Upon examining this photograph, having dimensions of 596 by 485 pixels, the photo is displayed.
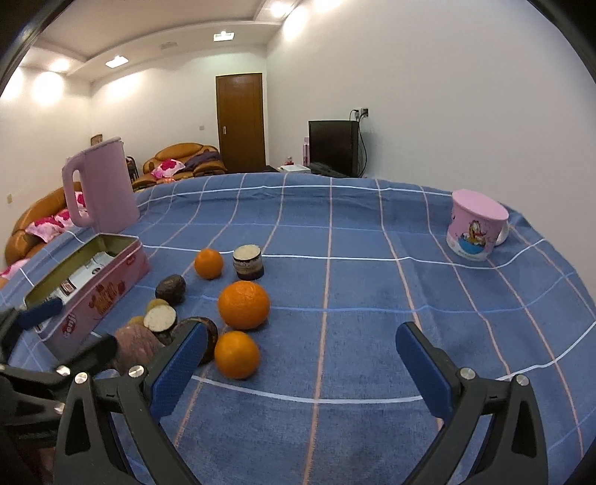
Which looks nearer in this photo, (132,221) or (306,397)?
(306,397)

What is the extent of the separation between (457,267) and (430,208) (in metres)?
0.140

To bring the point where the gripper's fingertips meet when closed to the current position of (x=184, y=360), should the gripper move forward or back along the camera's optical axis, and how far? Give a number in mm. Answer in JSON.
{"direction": "back", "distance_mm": 50}

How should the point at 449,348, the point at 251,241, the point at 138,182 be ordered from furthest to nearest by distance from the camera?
the point at 138,182, the point at 251,241, the point at 449,348

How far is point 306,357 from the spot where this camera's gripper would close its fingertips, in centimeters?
6.2

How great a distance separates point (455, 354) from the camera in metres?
0.154

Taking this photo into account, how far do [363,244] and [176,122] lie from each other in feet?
14.515

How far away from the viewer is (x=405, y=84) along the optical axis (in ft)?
3.203

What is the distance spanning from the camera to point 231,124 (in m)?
3.644

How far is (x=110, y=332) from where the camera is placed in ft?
0.575

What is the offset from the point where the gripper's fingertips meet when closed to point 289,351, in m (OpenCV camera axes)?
(-0.010, 0.041, 0.048)

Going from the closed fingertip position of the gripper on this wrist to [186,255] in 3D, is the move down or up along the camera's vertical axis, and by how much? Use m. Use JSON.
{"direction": "up", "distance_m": 0.038}

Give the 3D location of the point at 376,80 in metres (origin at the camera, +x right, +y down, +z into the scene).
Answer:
(0.524, -1.224, 1.178)

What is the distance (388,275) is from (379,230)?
12.8 centimetres

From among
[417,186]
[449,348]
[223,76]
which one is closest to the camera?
[449,348]

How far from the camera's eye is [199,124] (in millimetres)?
3393

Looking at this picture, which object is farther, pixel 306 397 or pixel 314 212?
pixel 314 212

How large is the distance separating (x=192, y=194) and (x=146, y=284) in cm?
26.5

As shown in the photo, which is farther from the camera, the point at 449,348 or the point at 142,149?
the point at 142,149

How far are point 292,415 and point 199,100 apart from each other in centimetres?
461.5

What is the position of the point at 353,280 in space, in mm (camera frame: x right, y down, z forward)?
(60, 27, 253)

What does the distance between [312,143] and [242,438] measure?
2245mm

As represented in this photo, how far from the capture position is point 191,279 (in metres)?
0.258

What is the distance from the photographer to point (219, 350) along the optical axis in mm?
149

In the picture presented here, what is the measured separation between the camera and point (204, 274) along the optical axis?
0.252m

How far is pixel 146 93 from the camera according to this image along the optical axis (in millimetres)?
2628

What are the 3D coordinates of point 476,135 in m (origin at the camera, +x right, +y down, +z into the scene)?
(0.806, -0.553, 0.705)
